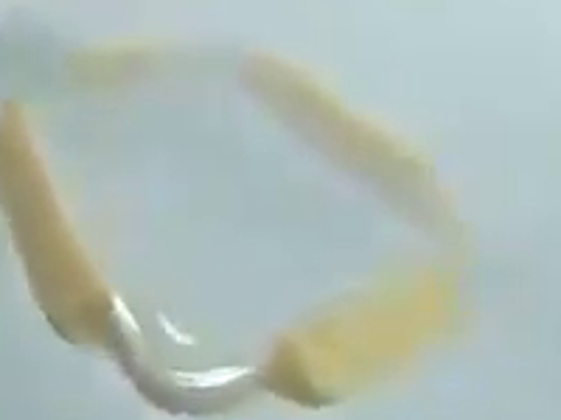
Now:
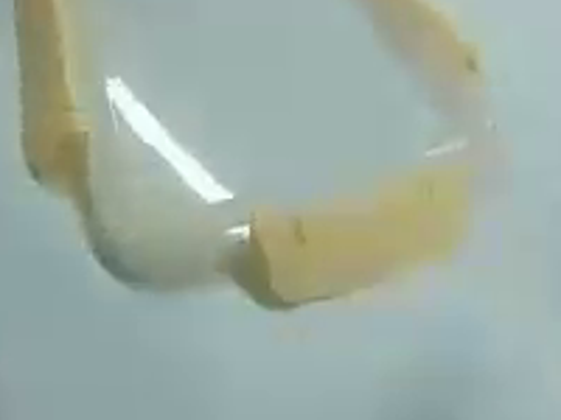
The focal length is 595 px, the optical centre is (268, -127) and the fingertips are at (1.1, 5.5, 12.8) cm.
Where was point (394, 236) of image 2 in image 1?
[406, 326]
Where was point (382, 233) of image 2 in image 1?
[396, 325]
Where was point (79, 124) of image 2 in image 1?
[95, 287]
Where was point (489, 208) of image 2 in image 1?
[474, 296]
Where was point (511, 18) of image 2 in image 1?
[448, 128]
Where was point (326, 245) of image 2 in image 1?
[351, 343]
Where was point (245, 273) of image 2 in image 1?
[283, 381]
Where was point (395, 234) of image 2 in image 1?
[407, 324]
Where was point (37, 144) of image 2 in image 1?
[58, 310]
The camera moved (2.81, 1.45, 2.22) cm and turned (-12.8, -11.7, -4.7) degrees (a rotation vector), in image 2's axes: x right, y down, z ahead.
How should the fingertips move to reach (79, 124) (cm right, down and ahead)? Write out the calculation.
Same point in image 1: (95, 287)
Lens distortion: too large to triangulate
Depth: about 16.1 cm
Right of the camera: about -5.7 cm
Down from the camera: about 7.6 cm
Offset = (right, down, depth) - fingertips = (-5.7, 7.6, 16.1) - (1.1, 5.5, 12.8) = (-6.8, 2.1, 3.3) cm
Between the fingers? no
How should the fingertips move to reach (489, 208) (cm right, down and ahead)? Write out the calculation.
Same point in image 1: (474, 296)
Lens distortion: large, but it has little effect on this depth
Without the rotation = (474, 296) rotated by (12.8, 11.7, 4.7) degrees = (555, 165)
Shift in x = 555 - 489 = 66 px
Pixels from centre = 555 - 268 = 287 px
Depth = (focal length * move right - pixels from centre * move ahead) / shift = (595 * 2.81 - 287 * 2.22) / 66 = (1671.95 - 637.14) / 66 = 1034.81 / 66 = 15.7 cm
Right of the camera: about 7.0 cm
Down from the camera: about 10.7 cm
Offset = (right, down, depth) - fingertips = (7.0, 10.7, 15.7) - (1.1, 5.5, 12.8) = (5.9, 5.2, 2.9) cm
Between the fingers? no
